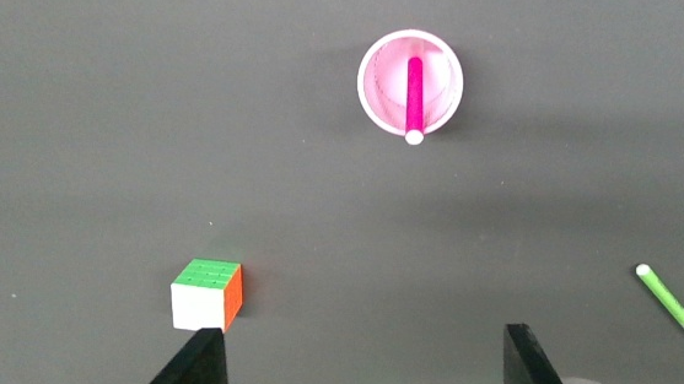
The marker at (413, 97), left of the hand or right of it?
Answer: Right, no doubt.
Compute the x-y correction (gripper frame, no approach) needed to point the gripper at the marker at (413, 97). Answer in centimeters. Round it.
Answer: It's 2 cm right and 11 cm up.
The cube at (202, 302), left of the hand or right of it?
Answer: Left, no doubt.
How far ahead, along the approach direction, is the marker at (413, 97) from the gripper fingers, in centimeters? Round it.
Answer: 26 cm from the fingertips.
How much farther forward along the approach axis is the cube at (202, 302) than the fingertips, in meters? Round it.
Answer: I'd say 0.36 m.
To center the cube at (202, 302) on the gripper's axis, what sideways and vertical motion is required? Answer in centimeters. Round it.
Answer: It's 21 cm left and 11 cm down.
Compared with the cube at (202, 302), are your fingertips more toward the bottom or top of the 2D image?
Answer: The fingertips are nearer the bottom of the 2D image than the cube at (202, 302).
